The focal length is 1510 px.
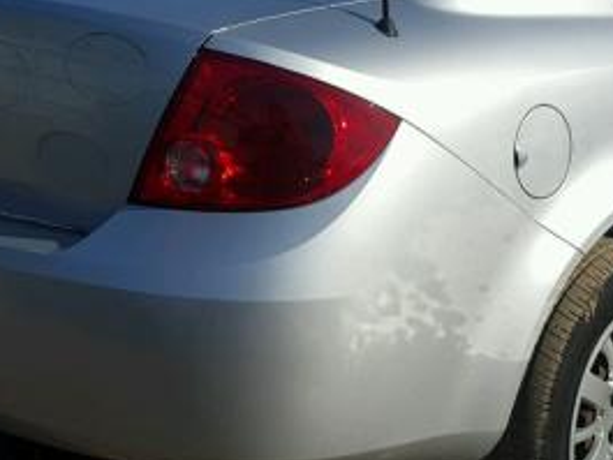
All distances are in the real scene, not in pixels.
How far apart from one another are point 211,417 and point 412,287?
43 cm

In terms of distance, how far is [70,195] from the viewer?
2884mm

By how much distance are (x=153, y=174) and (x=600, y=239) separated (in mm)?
977

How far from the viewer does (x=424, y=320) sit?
110 inches

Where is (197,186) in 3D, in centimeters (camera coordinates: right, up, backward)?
(-19, 8, -272)

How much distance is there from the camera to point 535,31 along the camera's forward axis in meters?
3.07

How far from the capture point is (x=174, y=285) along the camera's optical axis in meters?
2.66

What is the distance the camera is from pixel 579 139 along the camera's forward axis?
3.04 meters

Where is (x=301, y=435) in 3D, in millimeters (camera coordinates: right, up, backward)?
(-7, -371, -2750)

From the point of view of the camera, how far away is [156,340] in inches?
106

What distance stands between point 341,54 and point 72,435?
34.2 inches

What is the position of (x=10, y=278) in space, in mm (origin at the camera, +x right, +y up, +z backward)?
(-540, -88, -2822)

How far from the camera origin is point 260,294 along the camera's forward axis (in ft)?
8.64

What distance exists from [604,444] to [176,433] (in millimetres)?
1029

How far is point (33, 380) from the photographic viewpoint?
2851 millimetres

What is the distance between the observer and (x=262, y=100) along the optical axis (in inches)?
107

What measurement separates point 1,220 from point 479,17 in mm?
1021

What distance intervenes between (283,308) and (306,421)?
23 centimetres
